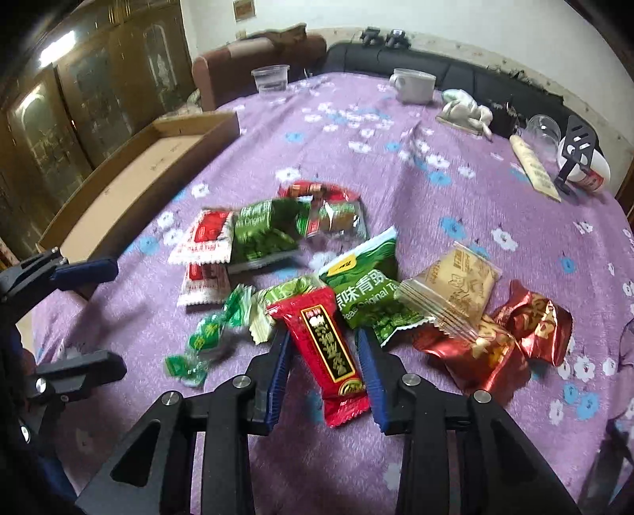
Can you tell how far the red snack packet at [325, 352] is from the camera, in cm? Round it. 11cm.
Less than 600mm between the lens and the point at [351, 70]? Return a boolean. False
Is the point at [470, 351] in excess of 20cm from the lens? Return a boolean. False
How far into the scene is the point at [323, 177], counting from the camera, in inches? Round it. 9in.
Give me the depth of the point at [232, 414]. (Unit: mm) 60mm.
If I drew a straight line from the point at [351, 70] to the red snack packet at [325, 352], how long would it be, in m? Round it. 1.66m.
